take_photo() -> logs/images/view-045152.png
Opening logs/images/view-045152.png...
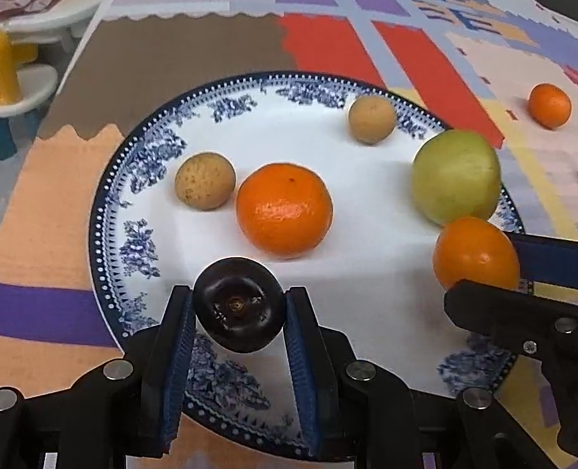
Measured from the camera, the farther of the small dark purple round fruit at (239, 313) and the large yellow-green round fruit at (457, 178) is the large yellow-green round fruit.
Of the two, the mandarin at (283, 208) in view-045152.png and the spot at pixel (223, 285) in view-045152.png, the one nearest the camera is the spot at pixel (223, 285) in view-045152.png.
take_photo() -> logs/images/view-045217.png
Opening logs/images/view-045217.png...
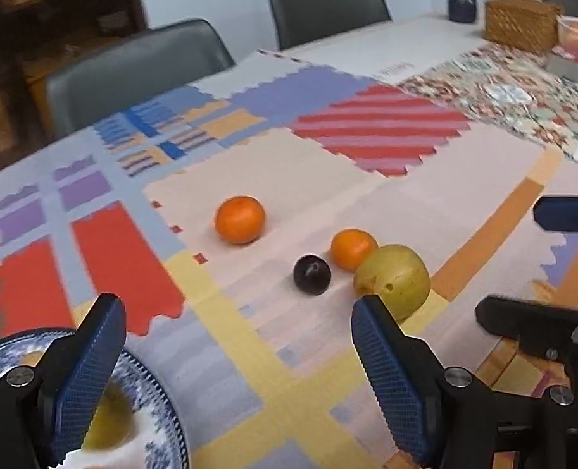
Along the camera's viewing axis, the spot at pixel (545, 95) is 49.5 centimeters out.
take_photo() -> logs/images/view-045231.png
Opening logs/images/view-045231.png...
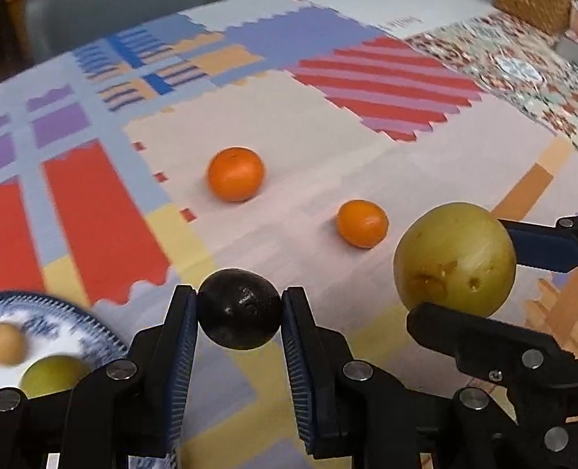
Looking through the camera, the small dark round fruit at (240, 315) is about 11.1 centimeters away.
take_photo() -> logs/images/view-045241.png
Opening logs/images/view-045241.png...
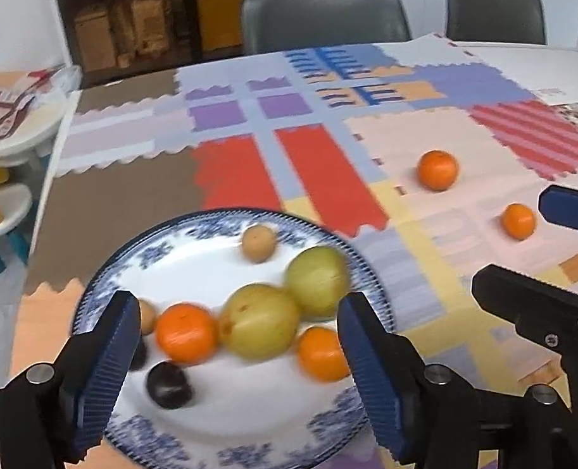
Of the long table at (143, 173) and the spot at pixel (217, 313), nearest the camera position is the spot at pixel (217, 313).
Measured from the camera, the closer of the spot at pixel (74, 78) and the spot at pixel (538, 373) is the spot at pixel (538, 373).
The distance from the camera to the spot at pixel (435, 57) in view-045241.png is 64.0 centimeters.
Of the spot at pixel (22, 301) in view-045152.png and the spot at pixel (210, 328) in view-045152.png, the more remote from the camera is the spot at pixel (22, 301) in view-045152.png.
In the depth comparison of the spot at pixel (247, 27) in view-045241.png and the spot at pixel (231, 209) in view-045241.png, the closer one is the spot at pixel (231, 209) in view-045241.png.
